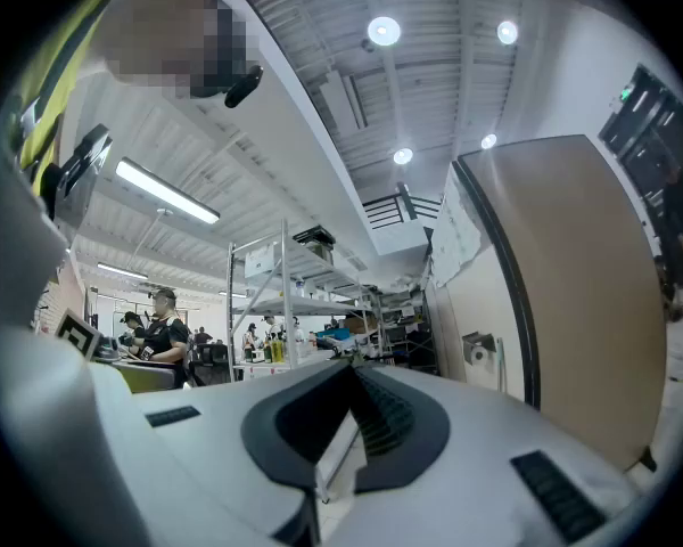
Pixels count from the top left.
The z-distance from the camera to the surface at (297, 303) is 120.5 centimeters.
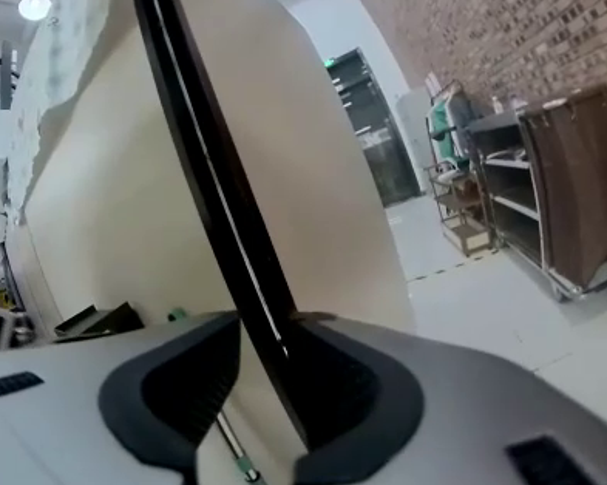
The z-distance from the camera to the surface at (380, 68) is 323.8 centimeters.
